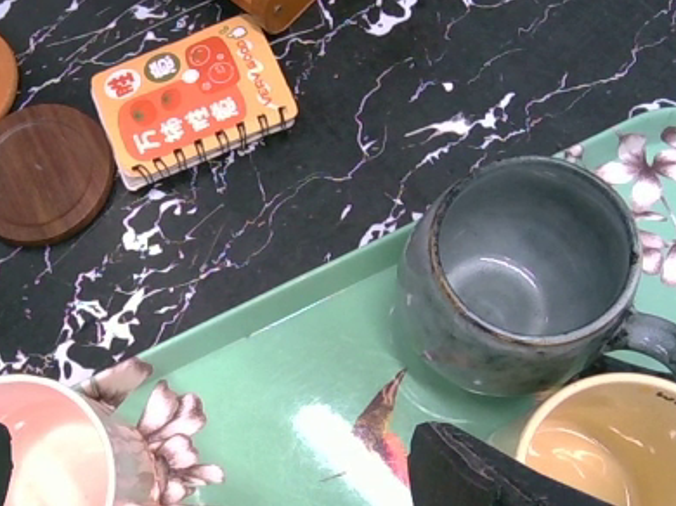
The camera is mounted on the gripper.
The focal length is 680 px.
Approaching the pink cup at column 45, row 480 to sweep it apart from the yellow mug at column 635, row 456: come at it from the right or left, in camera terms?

Right

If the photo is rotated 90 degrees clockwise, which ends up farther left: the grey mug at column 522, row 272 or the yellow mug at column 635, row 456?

The yellow mug

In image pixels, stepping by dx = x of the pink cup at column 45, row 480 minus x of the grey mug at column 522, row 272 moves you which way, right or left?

Left

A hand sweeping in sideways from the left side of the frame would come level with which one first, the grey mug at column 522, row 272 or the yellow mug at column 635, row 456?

The grey mug

